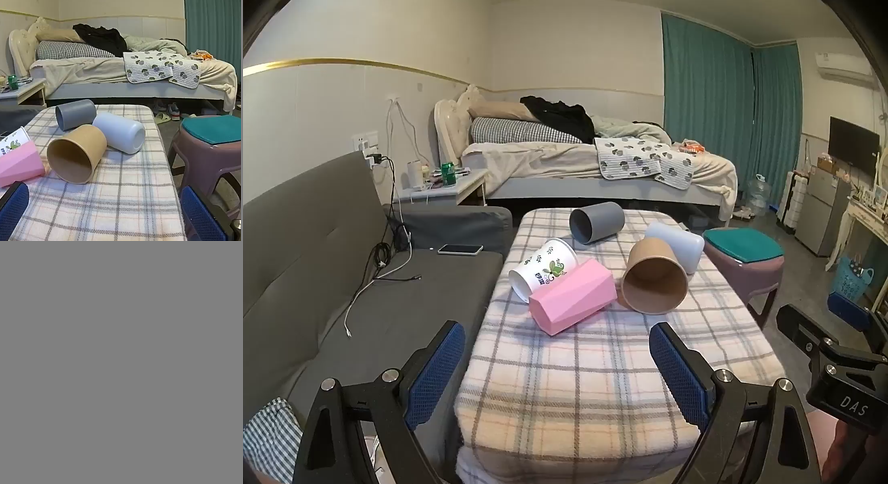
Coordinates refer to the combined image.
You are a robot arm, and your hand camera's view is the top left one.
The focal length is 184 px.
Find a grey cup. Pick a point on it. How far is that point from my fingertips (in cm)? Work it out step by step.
Where the fingertips would meet: at (107, 181), depth ≈ 12.9 cm
Grey cup: at (75, 112), depth ≈ 47.7 cm
Forward = object depth - fingertip depth = 47.7 - 12.9 = 34.8 cm
Right of the fingertips ≈ -8.0 cm
Down from the fingertips ≈ -8.4 cm
Straight-line distance = √(forward² + right² + down²) = √(34.8² + (-8.0)² + (-8.4)²) = 36.7 cm
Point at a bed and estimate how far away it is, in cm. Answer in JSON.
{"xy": [121, 70], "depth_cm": 149.6}
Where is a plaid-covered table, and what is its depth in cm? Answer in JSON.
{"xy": [106, 228], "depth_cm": 22.3}
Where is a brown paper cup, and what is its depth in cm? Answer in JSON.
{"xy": [76, 154], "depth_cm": 37.0}
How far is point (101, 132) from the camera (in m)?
0.351
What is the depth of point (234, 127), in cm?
54.3
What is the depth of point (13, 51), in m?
1.387
